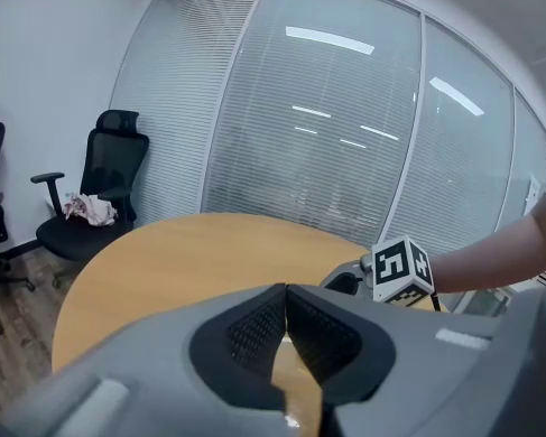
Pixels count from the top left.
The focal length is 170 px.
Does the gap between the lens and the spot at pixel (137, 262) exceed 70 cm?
no
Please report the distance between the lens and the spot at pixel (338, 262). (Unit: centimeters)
~57.4 cm
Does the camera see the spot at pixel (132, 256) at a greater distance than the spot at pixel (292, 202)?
no
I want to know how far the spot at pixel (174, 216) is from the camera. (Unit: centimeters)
~109.4 cm
